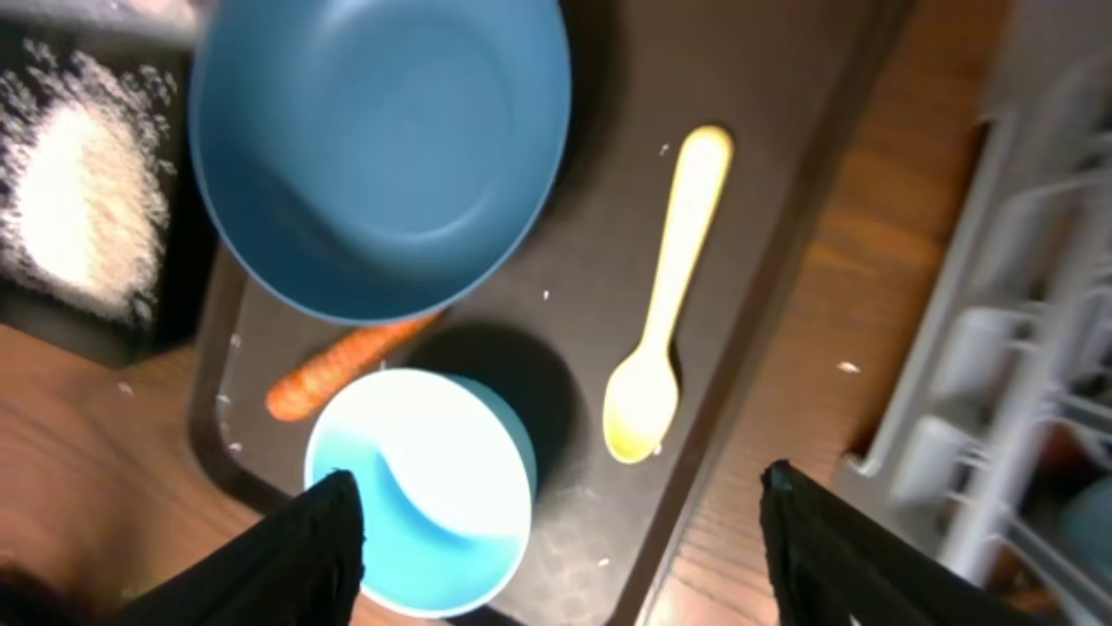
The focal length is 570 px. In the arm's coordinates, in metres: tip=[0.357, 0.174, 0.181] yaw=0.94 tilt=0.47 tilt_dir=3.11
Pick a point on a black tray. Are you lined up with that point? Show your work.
Black tray: at (754, 66)
Going straight down, the gripper lands at: (658, 368)
Gap right in the picture ≈ 0.043 m
Gap up in the picture ≈ 0.140 m
Picture right, in the arm's axes = (cos(yaw), sin(yaw)) = (cos(0.94), sin(0.94)) = (0.590, 0.808)
Picture up, in the arm's axes = (-sin(yaw), cos(yaw)) = (-0.808, 0.590)
Move = gap right × picture right + gap up × picture up = 0.043 × (0.590, 0.808) + 0.140 × (-0.808, 0.590) = (-0.088, 0.117) m
Target = tip + move = (0.357, 0.174) + (-0.088, 0.117) = (0.269, 0.291) m
Distance to move = √((-0.088)² + 0.117²) = 0.146 m
Lined up (within 0.02 m)? 0.146 ≥ 0.02, so no
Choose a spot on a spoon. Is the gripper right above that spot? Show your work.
Spoon: at (643, 390)
Going straight down, the gripper lands at: (658, 368)
Gap right in the picture ≈ -0.007 m
Gap up in the picture ≈ -0.011 m
Picture right, in the arm's axes = (cos(yaw), sin(yaw)) = (cos(0.94), sin(0.94)) = (0.590, 0.808)
Picture up, in the arm's axes = (-sin(yaw), cos(yaw)) = (-0.808, 0.590)
Move = gap right × picture right + gap up × picture up = -0.007 × (0.590, 0.808) + (-0.011) × (-0.808, 0.590) = (0.005, -0.012) m
Target = tip + move = (0.357, 0.174) + (0.005, -0.012) = (0.362, 0.162) m
Distance to move = √(0.005² + (-0.012)²) = 0.013 m
Lined up (within 0.02 m)? 0.013 < 0.02, so yes
